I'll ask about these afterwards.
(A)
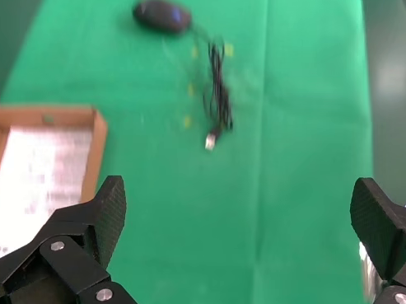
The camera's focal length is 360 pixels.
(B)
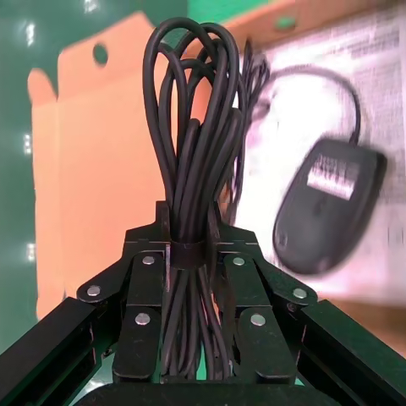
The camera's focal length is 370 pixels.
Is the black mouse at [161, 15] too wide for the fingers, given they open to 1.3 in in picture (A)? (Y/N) Y
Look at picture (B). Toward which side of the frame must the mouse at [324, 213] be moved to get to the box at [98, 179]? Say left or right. left
